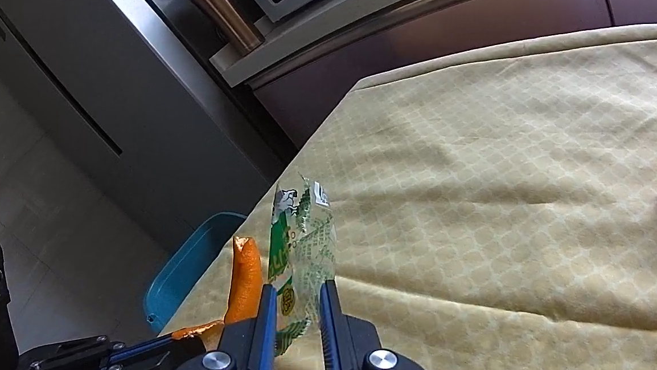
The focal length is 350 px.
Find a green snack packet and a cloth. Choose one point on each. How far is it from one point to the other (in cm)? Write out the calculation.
Green snack packet: pixel (303, 240), depth ≈ 12.4 cm
Cloth: pixel (515, 240), depth ≈ 15.1 cm
Gap across the image ≈ 10.8 cm
Depth gap = 15.1 − 12.4 = 2.7 cm
Straight-line distance = √(gap across the image² + depth gap²) = √(10.8² + 2.7²) = 11.1 cm
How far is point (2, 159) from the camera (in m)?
1.051
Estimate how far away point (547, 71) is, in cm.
20.8
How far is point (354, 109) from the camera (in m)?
0.366
